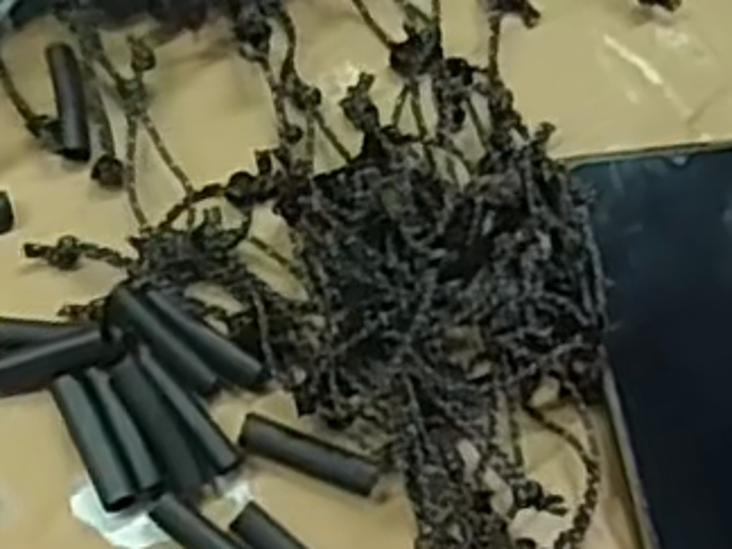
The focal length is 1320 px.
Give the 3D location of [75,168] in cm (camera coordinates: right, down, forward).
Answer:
(-8.4, -3.1, 37.8)

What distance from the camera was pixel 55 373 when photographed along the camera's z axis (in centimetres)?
34.5

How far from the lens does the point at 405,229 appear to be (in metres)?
0.360

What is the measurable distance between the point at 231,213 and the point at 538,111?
0.098m

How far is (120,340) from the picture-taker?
13.58 inches

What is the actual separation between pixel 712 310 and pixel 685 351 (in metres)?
0.015

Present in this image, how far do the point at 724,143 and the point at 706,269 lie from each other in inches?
1.83

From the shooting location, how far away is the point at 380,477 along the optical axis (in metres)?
0.346

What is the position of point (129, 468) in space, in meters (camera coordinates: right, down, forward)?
(-0.060, 0.049, 0.336)

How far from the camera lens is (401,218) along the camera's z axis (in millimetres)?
362

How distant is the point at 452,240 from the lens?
361 millimetres

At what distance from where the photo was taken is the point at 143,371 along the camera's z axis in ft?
1.123

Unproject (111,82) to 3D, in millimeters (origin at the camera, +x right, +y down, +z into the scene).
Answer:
(-75, -57, 383)

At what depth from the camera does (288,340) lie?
0.353 meters

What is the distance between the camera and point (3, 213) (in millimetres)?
366

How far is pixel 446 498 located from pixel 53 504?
101 mm
